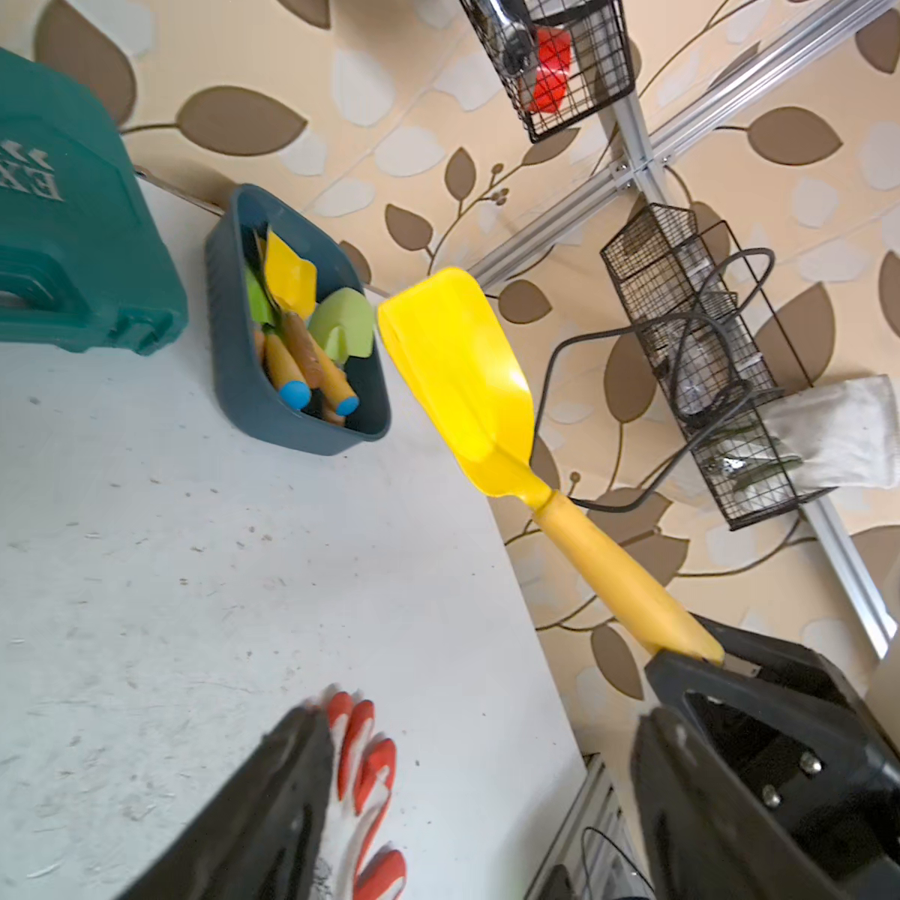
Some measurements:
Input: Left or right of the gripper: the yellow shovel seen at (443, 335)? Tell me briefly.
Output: Confirmed: left.
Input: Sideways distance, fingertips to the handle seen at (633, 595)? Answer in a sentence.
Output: That's 6.6 centimeters to the right.
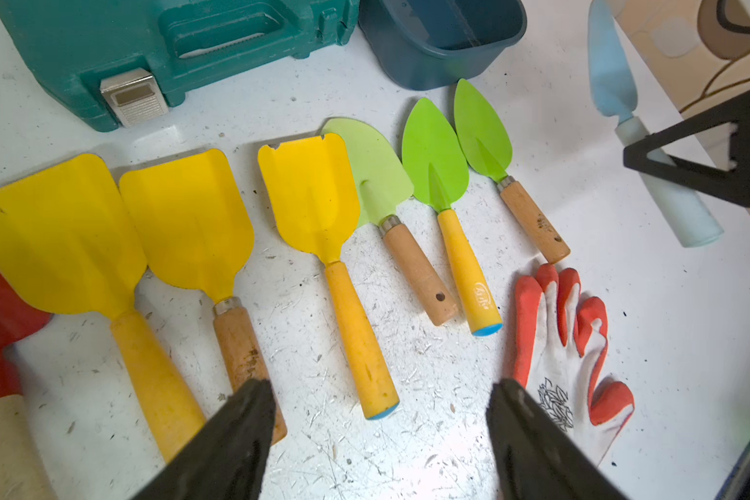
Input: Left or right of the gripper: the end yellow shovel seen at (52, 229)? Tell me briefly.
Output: Confirmed: left.
